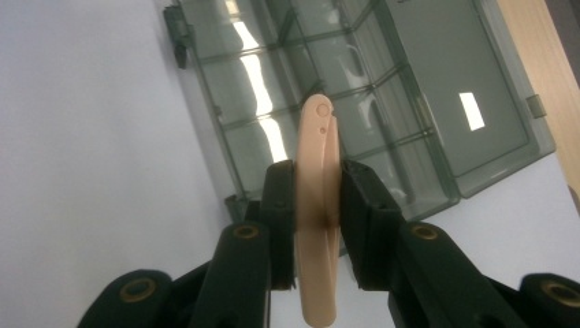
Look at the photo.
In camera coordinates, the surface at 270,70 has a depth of 21.3 centimeters.
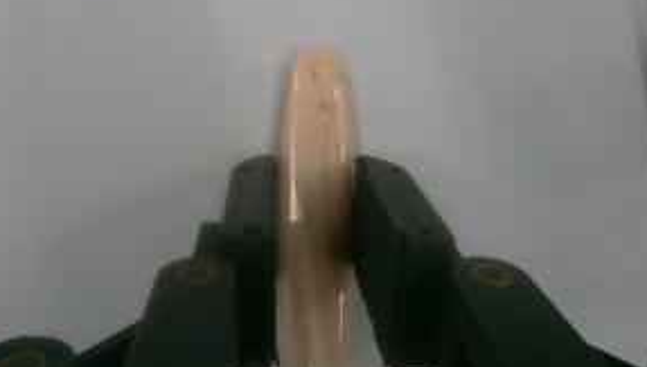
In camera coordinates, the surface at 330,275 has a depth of 9.2 centimeters.
